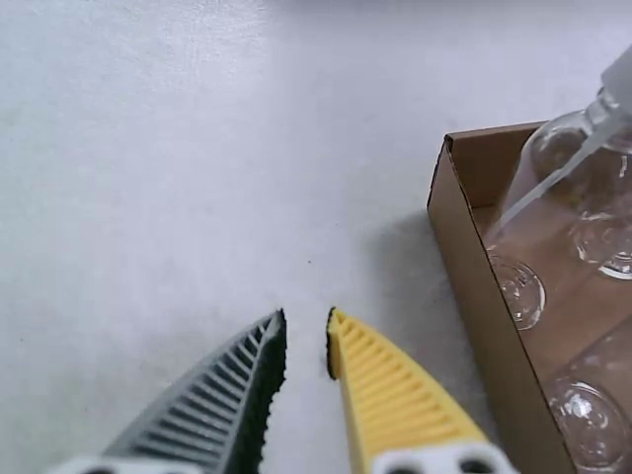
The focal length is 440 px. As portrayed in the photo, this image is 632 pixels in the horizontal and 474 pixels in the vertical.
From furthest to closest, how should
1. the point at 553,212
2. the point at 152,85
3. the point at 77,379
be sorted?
the point at 152,85 > the point at 77,379 > the point at 553,212

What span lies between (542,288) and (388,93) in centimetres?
14.7

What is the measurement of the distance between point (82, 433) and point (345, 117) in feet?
0.676

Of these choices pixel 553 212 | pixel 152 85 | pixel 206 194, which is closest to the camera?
pixel 553 212

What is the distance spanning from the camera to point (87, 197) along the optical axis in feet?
0.784

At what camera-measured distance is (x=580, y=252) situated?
0.681ft

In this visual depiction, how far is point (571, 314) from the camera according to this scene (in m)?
0.195

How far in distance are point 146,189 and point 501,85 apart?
0.725ft

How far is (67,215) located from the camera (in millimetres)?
232

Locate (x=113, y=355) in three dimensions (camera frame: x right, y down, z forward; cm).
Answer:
(-8.7, 5.0, 19.1)

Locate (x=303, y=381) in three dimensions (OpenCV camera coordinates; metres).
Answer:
(-0.005, 0.059, 0.184)

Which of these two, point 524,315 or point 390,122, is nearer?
point 524,315

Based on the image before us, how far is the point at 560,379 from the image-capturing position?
180 millimetres

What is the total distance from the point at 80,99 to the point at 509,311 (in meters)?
0.274

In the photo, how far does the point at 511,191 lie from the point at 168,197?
168 millimetres

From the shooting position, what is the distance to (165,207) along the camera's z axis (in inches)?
9.19

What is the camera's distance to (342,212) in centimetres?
22.9

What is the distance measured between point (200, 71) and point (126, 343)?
184 millimetres

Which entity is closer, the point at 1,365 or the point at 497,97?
the point at 1,365

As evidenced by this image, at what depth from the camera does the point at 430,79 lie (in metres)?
0.283

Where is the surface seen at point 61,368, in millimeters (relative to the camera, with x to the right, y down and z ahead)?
(-107, 55, 189)

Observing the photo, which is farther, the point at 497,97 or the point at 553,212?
the point at 497,97

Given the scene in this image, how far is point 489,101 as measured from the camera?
0.890 ft
